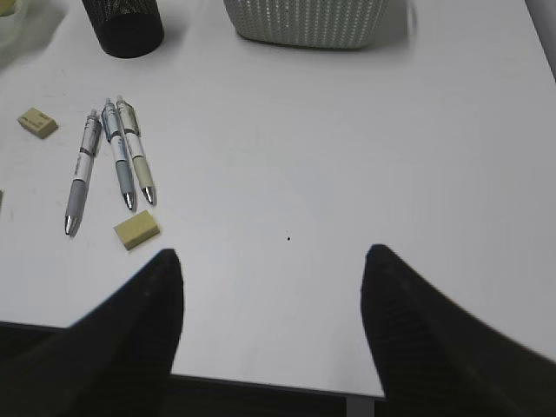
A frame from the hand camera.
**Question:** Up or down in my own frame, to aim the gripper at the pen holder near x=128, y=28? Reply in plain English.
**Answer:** For pointing at the pen holder near x=128, y=28, the required vertical shift in the gripper frame is up.

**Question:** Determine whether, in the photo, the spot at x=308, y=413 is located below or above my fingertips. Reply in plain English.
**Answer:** The spot at x=308, y=413 appears below the fingertips in the photo.

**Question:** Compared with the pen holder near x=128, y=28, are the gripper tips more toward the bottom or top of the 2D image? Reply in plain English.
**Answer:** The gripper tips are closer to the bottom edge than the pen holder near x=128, y=28.

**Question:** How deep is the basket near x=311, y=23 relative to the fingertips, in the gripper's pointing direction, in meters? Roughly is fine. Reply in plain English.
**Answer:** The approach-axis offset between the TCP and the basket near x=311, y=23 is 0.39m.

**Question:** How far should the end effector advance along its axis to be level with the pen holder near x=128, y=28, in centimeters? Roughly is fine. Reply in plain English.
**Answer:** The along-axis distance from the fingertips to the pen holder near x=128, y=28 works out to 39cm.

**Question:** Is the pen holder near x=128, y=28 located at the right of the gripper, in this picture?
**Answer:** No

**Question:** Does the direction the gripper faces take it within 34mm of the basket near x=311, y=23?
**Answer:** No

